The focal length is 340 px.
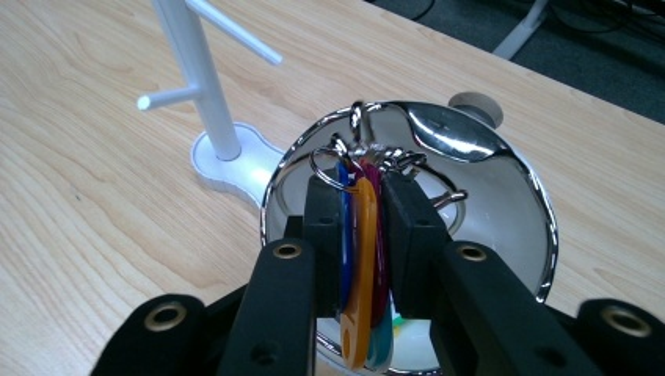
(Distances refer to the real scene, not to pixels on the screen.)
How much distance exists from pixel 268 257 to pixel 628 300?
26.5cm

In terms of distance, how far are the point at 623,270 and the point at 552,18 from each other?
1626 millimetres

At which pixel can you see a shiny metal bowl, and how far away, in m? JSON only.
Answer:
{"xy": [504, 195], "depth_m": 0.165}

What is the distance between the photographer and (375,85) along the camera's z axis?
0.326m

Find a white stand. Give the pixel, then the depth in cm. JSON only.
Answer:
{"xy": [209, 102], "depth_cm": 21.4}

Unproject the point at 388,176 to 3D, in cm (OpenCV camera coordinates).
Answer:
(1.8, -0.4, 11.0)

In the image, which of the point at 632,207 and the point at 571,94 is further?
the point at 571,94

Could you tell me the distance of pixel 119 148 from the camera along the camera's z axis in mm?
287

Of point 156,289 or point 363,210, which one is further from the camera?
point 156,289

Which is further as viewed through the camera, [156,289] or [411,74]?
[411,74]

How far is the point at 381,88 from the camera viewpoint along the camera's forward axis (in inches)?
12.76

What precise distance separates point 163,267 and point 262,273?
201mm

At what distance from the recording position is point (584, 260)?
0.778 ft

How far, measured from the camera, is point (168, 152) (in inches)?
11.19

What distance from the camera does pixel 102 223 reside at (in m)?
0.251

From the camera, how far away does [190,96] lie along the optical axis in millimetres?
196

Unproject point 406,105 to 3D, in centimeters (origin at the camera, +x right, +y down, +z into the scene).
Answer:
(3.4, -3.7, 15.4)

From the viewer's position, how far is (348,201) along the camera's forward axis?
10.0 centimetres

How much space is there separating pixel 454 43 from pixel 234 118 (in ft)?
0.784
